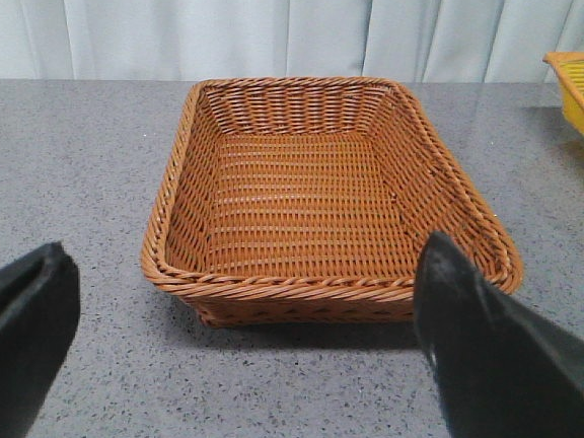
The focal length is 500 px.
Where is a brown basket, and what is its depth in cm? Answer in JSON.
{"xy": [307, 188], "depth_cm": 48.5}
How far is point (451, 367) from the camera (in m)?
0.087
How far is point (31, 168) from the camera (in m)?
0.529
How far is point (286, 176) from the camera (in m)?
0.503
